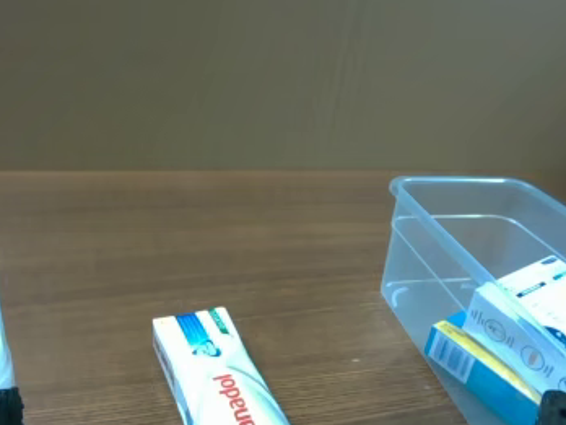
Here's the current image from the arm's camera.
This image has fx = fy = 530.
Estimate the extra distance from the camera to the surface at (173, 157) compared with the surface at (379, 243). Answer in cm. Leave out the unit. -> 9
Estimate the extra distance from the camera to the surface at (487, 100) compared with the surface at (444, 184). Answer in cm. Leave out the unit. -> 27
How far off is the surface at (397, 26) from whoever took this picture? Answer in cm. Leave out the unit. -> 60
Estimate how far from the lens the surface at (379, 199) is. Answer in cm. Leave out the unit. -> 61
What's the depth of the surface at (254, 75) in this frame? Answer in cm. Leave out the unit. -> 59
How far apart are the surface at (444, 184) and the surface at (487, 100) in real space, point to point? Answer in cm. Leave out the unit. -> 32
